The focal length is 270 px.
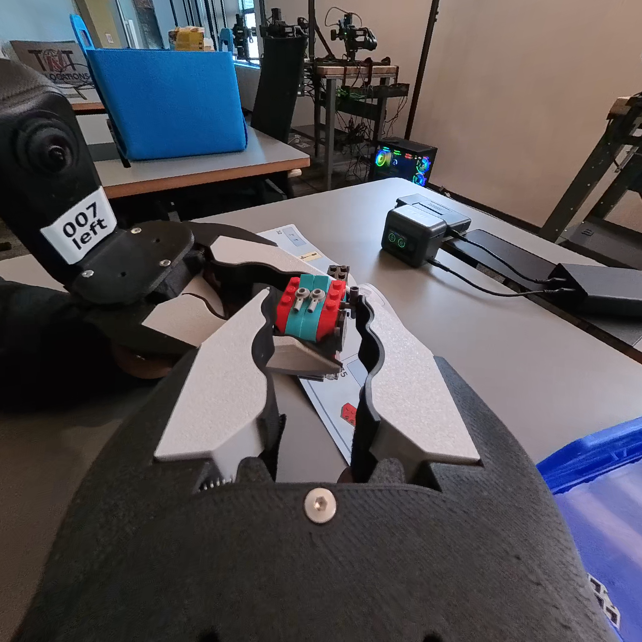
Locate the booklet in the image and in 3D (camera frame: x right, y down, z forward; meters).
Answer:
[333, 417], at (0.010, 0.080, 0.224)

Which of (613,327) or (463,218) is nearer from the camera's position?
(613,327)

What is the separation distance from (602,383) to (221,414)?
348 mm

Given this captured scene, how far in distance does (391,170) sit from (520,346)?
2551 millimetres

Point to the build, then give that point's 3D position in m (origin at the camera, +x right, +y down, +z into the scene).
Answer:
(312,309), at (-0.004, -0.006, 0.133)

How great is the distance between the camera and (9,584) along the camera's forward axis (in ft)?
0.496

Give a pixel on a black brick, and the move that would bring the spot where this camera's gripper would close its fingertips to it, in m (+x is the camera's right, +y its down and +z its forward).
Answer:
(338, 271), offset (0.013, -0.017, 0.020)

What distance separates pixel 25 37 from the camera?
479.0 centimetres

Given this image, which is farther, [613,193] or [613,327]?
[613,193]

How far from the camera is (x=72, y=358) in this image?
0.206 metres

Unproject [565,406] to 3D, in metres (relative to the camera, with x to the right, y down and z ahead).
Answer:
(0.216, 0.075, 0.238)

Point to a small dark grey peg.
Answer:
(354, 292)

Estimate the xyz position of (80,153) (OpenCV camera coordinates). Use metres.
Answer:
(-0.113, -0.079, 0.126)

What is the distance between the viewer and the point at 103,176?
0.795 m

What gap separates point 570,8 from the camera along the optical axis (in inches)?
64.68

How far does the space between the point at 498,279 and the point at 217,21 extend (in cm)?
721.6

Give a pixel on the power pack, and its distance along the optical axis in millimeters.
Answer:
[413,236], 359 millimeters

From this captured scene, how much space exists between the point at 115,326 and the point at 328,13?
14.927 feet

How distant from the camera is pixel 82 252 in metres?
0.152

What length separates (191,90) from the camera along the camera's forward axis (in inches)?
32.68

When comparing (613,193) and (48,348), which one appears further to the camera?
(613,193)

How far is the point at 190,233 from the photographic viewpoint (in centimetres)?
17.0
